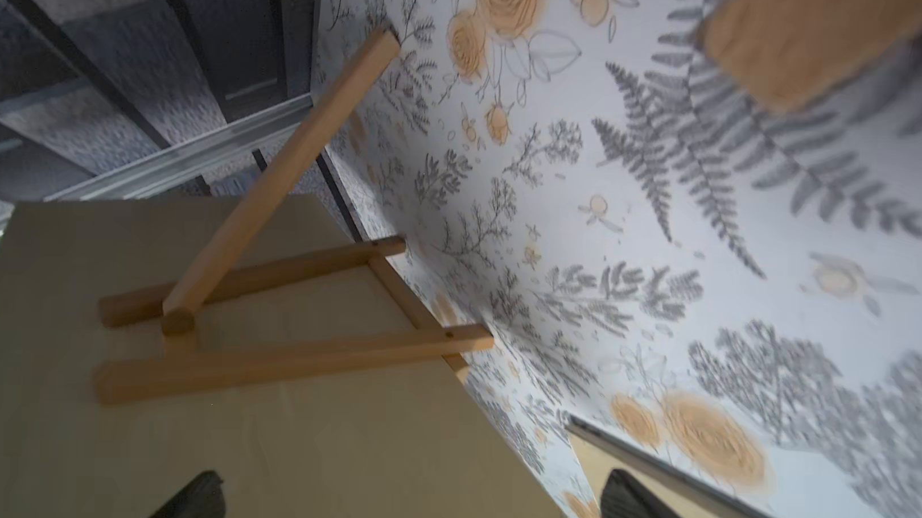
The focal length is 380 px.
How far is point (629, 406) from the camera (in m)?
0.202
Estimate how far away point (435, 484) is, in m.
0.224
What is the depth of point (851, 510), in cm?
12.3
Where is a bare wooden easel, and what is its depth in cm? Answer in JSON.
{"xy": [189, 372], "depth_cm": 24.0}
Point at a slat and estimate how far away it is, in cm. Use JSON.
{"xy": [140, 378], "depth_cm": 23.2}
